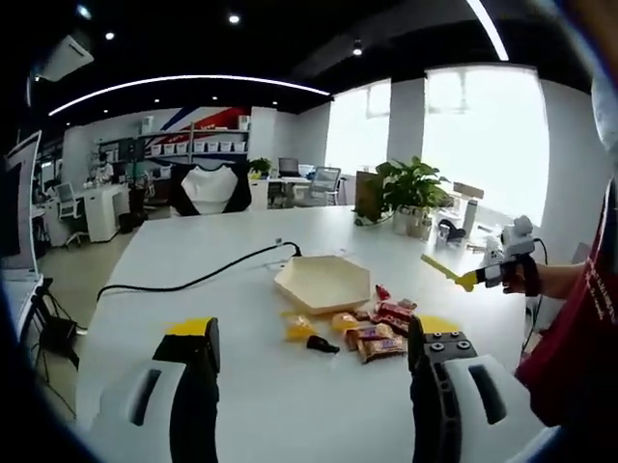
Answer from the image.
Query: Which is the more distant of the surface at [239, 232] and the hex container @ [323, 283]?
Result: It would be the surface at [239, 232].
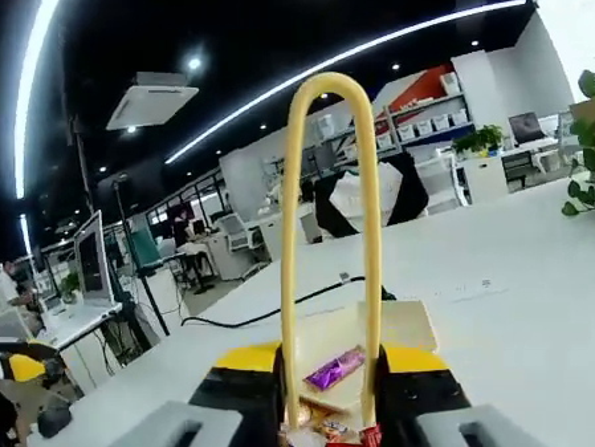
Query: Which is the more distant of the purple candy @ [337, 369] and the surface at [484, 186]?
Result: It would be the surface at [484, 186].
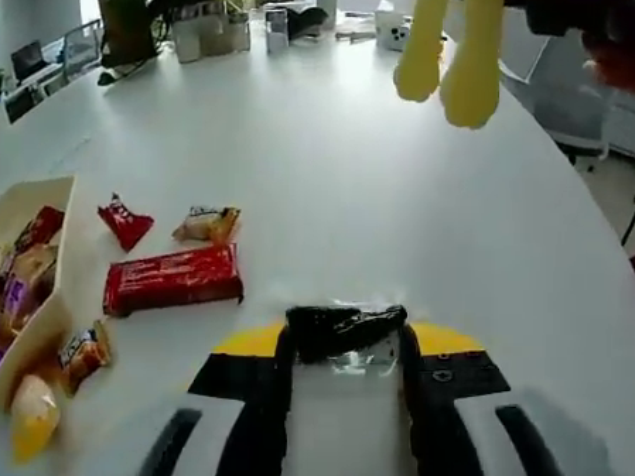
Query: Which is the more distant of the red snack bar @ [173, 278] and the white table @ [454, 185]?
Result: It would be the white table.
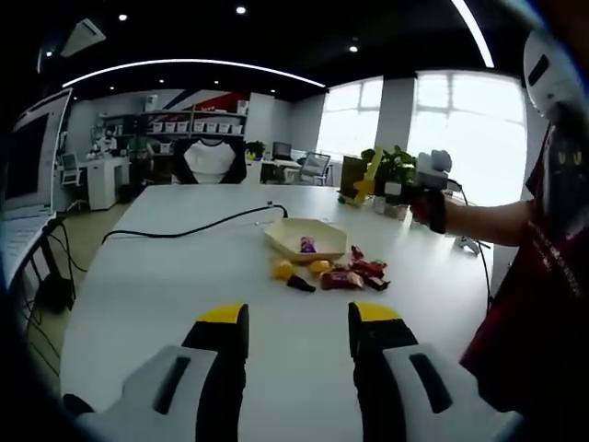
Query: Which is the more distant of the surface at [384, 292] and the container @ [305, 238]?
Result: It would be the container @ [305, 238].
